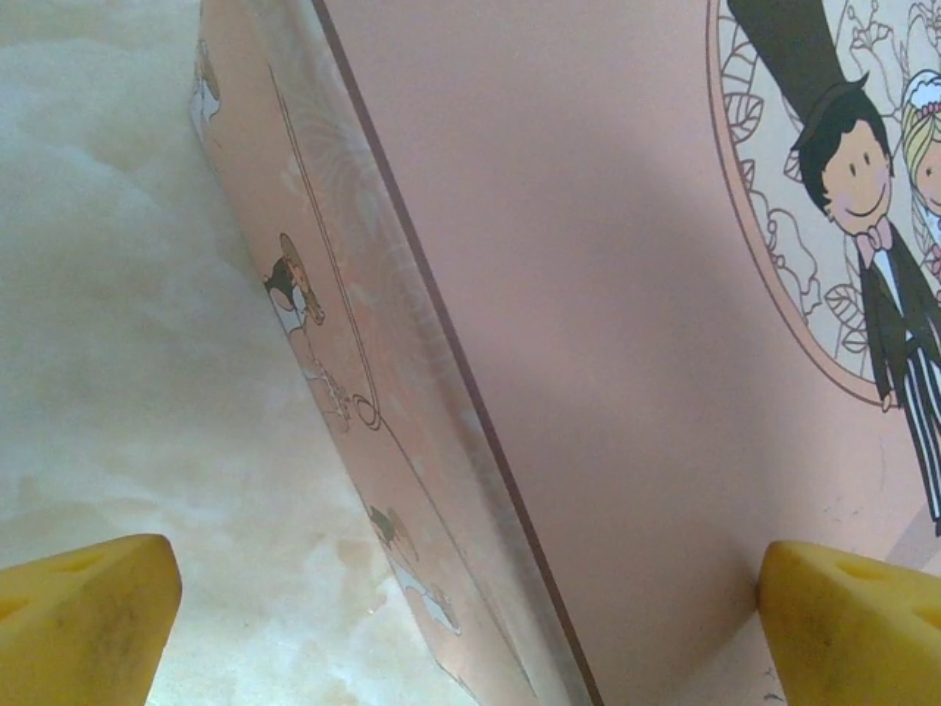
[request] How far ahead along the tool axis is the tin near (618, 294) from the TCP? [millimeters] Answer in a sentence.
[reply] Along where the gripper points, the separation between its tips and the tin near (618, 294) is 8 mm.
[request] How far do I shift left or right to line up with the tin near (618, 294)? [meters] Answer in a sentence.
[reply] Relative to the jaws, the side-to-side position of the tin near (618, 294) is 0.02 m right.
